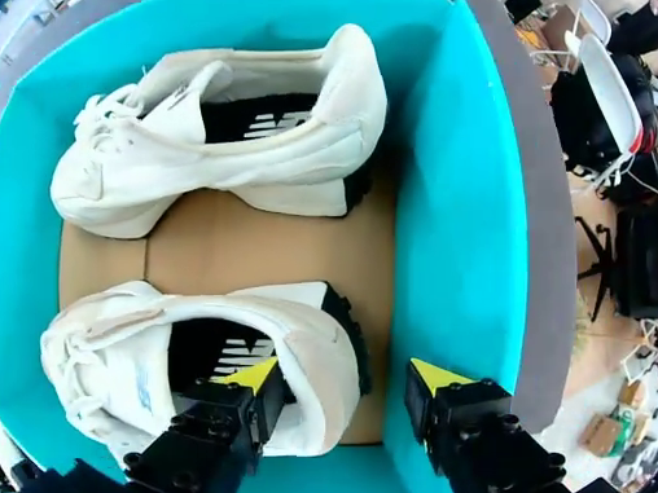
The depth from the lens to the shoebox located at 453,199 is 11.8 centimetres.
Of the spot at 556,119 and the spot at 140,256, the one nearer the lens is the spot at 140,256.
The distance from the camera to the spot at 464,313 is 10.3 centimetres.
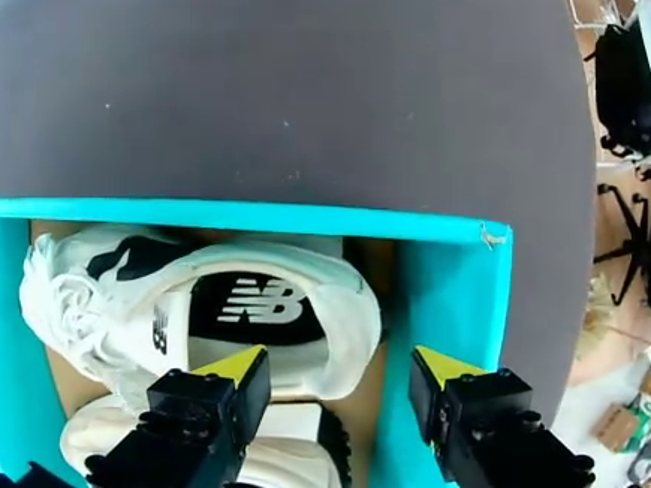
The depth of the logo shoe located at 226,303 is 19.2 centimetres.
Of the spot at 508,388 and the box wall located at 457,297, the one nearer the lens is the spot at 508,388.
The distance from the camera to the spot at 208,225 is 9.6 centimetres.
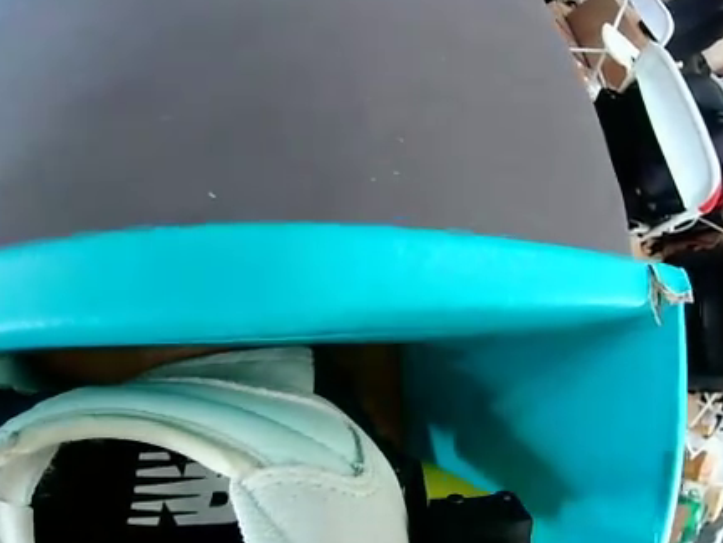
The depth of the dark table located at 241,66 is 18.4 centimetres.
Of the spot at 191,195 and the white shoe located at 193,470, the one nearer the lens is the white shoe located at 193,470.
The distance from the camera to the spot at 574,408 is 6.2 centimetres.
